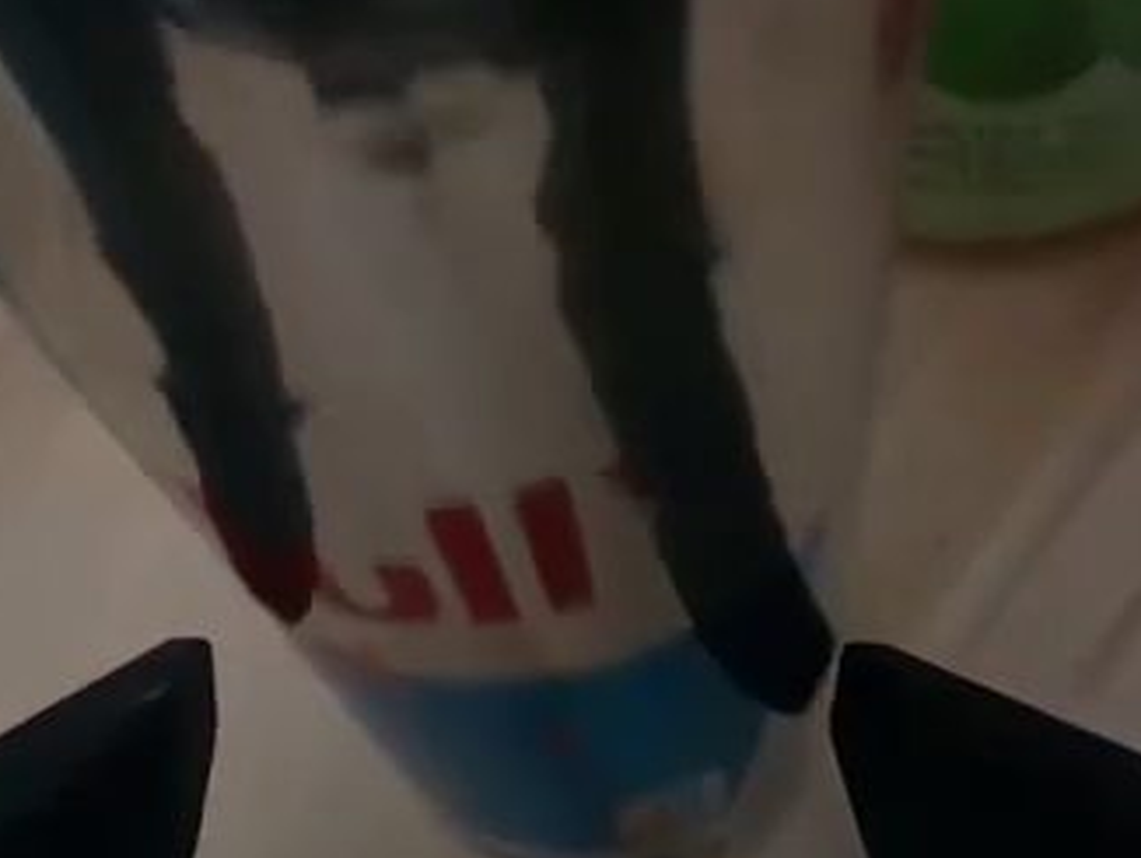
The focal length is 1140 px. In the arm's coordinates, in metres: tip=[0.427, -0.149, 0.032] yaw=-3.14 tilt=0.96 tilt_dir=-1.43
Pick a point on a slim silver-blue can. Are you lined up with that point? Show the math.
Slim silver-blue can: pixel (460, 460)
Going straight down, the gripper lands at: (536, 698)
Error right in the picture ≈ 0.002 m
Error up in the picture ≈ -0.008 m (measured in the arm's xy plane; from this camera angle, the point appears above the landing spot)
Picture right, in the arm's axes = (cos(yaw), sin(yaw)) = (cos(-3.14), sin(-3.14)) = (-1.000, -0.002)
Picture up, in the arm's axes = (-sin(yaw), cos(yaw)) = (0.002, -1.000)
Move = error right × picture right + error up × picture up = 0.002 × (-1.000, -0.002) + (-0.008) × (0.002, -1.000) = (-0.002, 0.008) m
Goal = tip + move = (0.427, -0.149) + (-0.002, 0.008) = (0.425, -0.141) m
Length of the move = √((-0.002)² + 0.008²) = 0.008 m
Lined up (within 0.02 m)? 0.008 < 0.02, so yes
